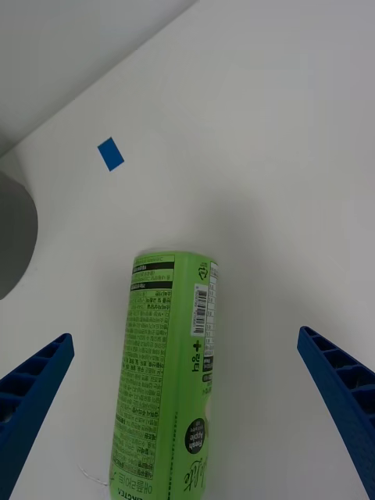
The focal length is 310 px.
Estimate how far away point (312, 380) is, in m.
0.216
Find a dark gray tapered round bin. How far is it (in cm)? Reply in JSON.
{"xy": [15, 235], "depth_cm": 29.5}
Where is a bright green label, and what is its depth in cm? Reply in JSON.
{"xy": [168, 375], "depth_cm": 18.6}
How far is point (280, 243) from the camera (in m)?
0.247
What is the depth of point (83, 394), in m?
0.265
